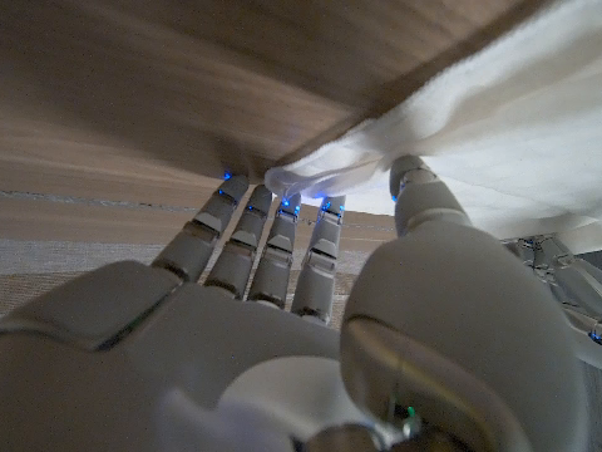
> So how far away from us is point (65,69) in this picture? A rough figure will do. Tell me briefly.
Point (65,69) sits about 9 cm away.
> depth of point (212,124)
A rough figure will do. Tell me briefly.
Point (212,124) sits about 12 cm away.
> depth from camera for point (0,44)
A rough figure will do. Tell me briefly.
I'd estimate 8 cm.
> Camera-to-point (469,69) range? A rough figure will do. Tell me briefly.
9 cm from the camera.
